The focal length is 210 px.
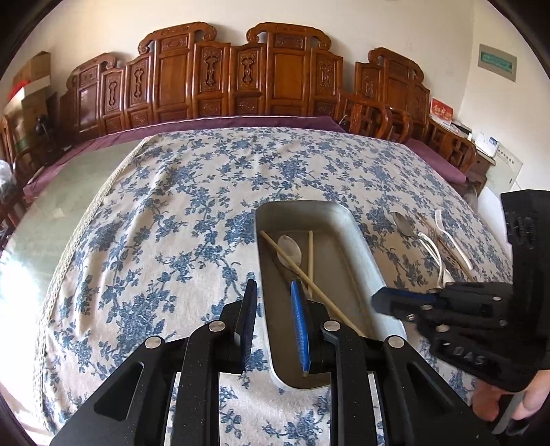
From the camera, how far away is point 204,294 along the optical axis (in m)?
0.223

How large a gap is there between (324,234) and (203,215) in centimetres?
18.3

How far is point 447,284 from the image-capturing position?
0.445 feet

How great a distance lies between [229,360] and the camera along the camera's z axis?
0.066 metres

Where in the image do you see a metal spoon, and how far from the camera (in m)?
(290,250), 0.255 m

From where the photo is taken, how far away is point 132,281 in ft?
0.719

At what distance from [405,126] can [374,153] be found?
404 millimetres

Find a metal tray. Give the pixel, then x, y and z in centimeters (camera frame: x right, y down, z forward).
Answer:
(357, 240), at (9.8, 0.9, 23.7)

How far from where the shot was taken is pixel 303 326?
0.083 m

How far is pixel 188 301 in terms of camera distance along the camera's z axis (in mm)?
214

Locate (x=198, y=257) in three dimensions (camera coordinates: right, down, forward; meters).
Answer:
(-0.097, 0.031, 0.257)

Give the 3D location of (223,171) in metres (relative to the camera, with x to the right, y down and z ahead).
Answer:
(-0.103, -0.126, 0.406)

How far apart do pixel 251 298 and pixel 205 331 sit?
0.033 meters

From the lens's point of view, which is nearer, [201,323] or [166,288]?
[201,323]

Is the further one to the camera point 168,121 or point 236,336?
point 168,121

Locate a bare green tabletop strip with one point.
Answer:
(68,191)

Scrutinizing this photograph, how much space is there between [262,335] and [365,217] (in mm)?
256

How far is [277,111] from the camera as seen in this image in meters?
1.133

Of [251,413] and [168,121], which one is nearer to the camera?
[251,413]

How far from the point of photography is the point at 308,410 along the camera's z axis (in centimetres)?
14.2
